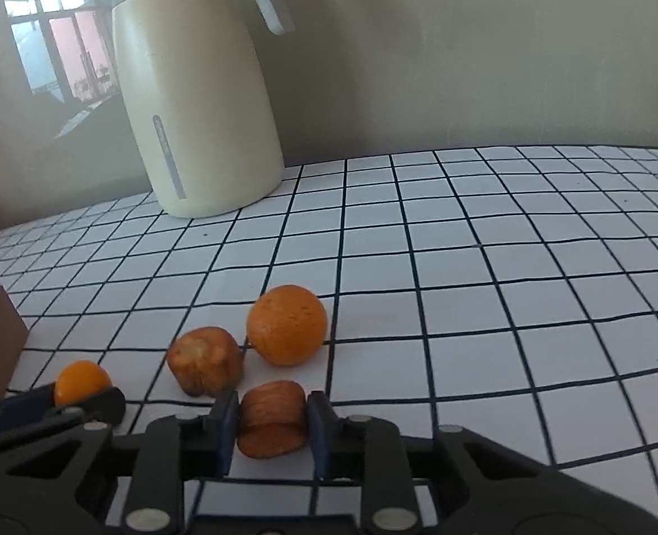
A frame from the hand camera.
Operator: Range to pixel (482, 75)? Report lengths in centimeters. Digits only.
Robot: 40.3
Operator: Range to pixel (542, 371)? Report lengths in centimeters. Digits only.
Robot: 17.1
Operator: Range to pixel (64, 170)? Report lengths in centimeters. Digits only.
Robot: 49.3
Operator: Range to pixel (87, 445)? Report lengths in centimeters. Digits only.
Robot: 7.0
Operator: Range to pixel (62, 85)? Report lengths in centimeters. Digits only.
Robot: 42.8
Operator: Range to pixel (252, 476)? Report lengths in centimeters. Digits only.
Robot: 14.8
